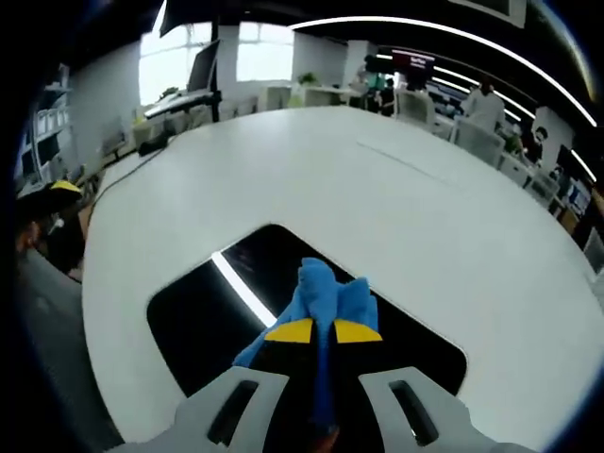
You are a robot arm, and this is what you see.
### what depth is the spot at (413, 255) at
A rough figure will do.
19 centimetres

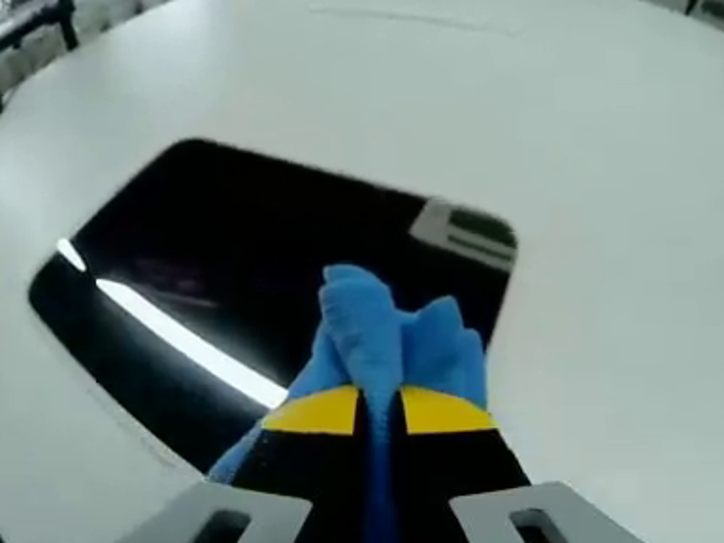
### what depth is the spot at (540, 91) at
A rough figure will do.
28 centimetres

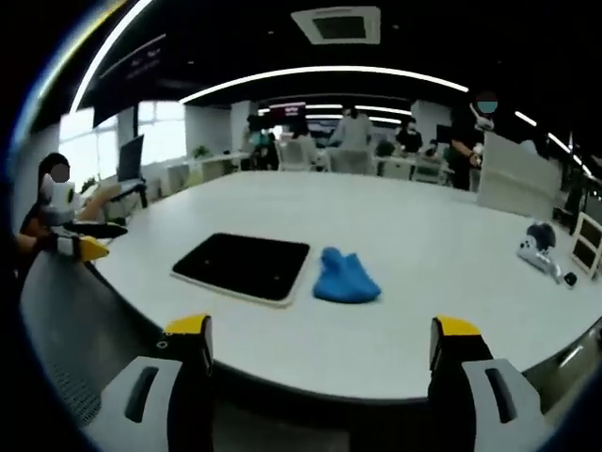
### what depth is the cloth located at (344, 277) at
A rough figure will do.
27 centimetres

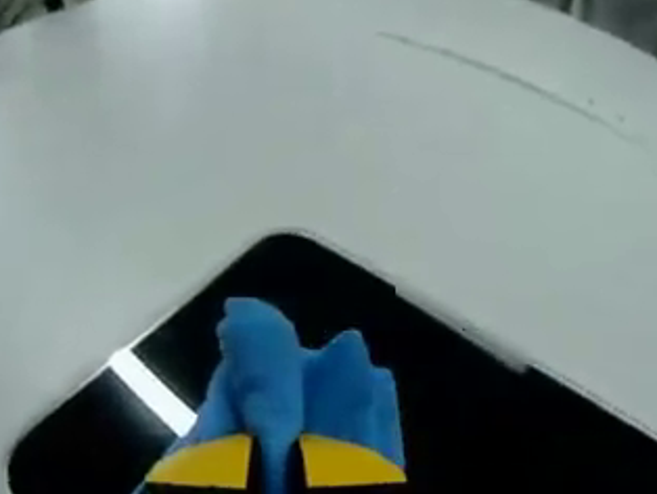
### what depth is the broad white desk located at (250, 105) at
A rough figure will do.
29 centimetres

